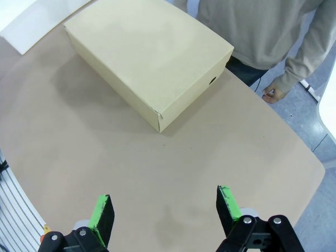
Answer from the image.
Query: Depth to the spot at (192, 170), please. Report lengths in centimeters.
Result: 42.7 cm.
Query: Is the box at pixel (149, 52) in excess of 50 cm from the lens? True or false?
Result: False.
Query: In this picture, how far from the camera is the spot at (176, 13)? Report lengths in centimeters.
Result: 40.5 cm.
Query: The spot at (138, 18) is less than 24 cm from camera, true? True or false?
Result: False.
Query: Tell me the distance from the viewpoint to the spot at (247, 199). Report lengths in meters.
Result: 0.409 m.
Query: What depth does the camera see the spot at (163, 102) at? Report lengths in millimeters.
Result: 341 mm.
